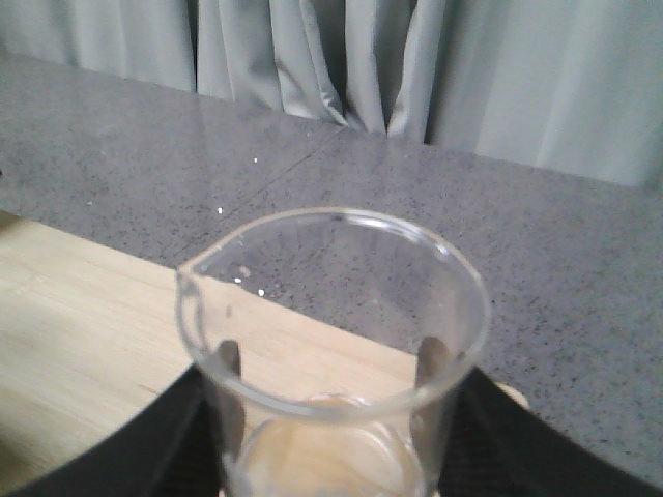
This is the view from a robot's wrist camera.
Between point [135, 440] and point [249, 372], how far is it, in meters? 0.038 m
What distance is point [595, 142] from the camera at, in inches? 18.3 in
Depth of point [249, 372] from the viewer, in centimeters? 11.1 cm
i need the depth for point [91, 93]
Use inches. 22.9 in
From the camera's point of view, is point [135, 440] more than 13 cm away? No
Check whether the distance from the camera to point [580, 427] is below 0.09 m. No
